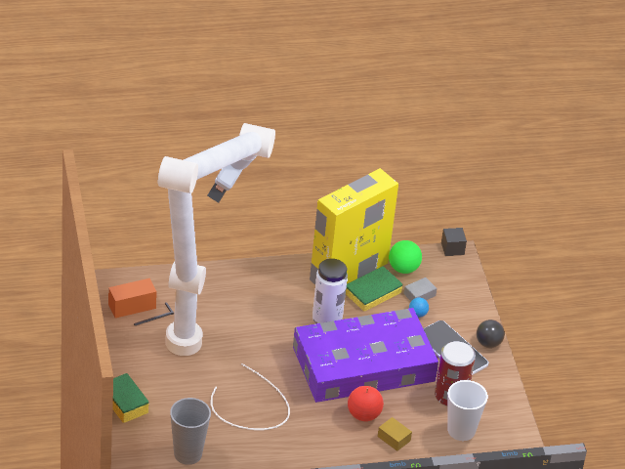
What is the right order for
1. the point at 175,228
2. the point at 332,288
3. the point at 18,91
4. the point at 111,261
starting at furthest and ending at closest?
the point at 18,91, the point at 111,261, the point at 332,288, the point at 175,228

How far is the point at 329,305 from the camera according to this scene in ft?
15.633

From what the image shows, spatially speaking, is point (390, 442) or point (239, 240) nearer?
point (390, 442)

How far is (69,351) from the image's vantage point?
15.891 ft

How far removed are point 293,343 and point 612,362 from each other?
1364mm

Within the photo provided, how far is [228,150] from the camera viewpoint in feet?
14.575

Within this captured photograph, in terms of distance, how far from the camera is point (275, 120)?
644.8 cm

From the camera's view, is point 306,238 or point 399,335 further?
point 306,238

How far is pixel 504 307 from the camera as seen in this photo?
19.661ft

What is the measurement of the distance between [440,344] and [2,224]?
5.459 feet

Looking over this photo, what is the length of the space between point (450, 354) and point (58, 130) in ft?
6.673

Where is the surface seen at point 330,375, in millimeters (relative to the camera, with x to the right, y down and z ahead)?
(35, 271, 4642)

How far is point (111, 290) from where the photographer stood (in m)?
4.779

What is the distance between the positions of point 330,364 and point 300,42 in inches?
86.03

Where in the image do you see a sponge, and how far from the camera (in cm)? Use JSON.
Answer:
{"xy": [373, 288], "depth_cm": 487.2}

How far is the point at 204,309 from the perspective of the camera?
482.8 cm

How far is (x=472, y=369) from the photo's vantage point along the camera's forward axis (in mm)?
4633

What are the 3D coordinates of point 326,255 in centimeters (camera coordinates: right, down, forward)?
(2.8, 4.2, 482.1)
